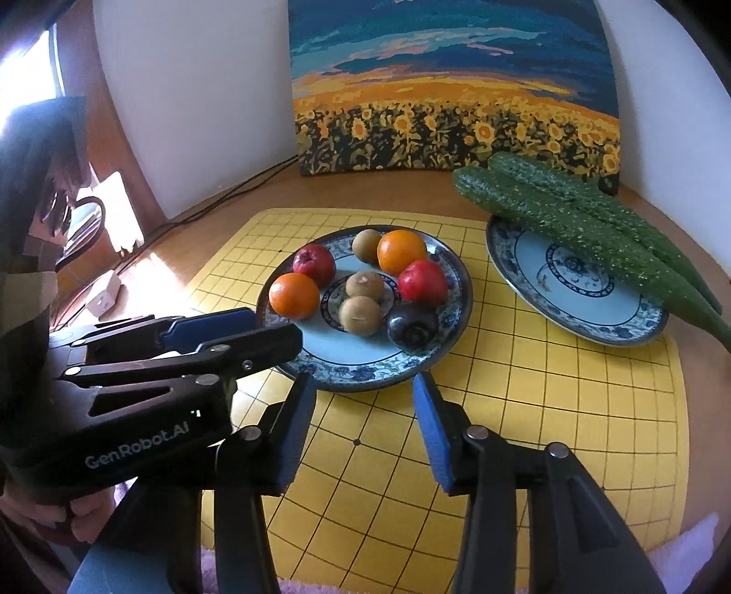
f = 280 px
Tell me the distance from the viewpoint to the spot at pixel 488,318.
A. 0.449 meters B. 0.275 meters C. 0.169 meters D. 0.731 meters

C.

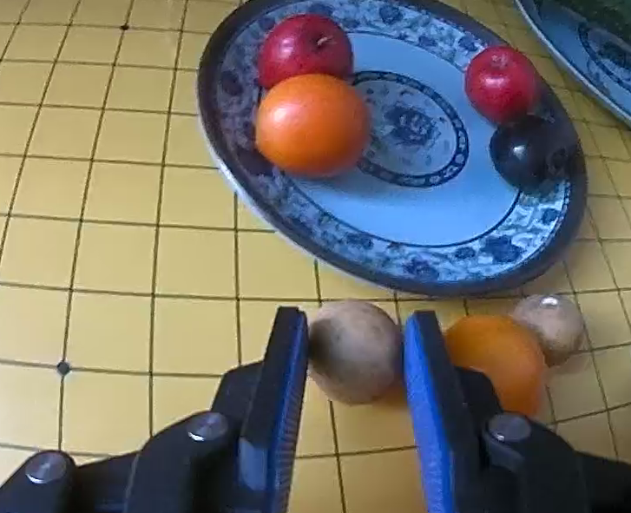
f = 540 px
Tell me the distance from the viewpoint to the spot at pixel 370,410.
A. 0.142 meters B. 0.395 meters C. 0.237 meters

A.

